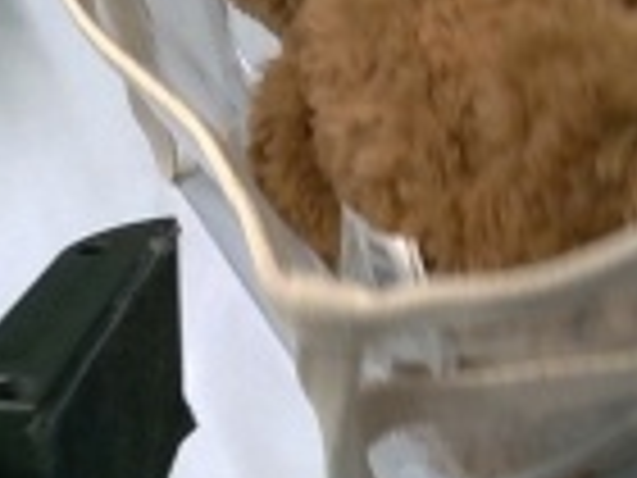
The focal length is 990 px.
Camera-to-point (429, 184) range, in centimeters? ~21 cm
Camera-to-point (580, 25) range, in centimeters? ~19 cm
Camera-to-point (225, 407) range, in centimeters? ~36 cm
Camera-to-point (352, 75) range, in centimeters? ~23 cm
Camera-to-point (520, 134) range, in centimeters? ~20 cm
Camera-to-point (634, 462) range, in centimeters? ~31 cm
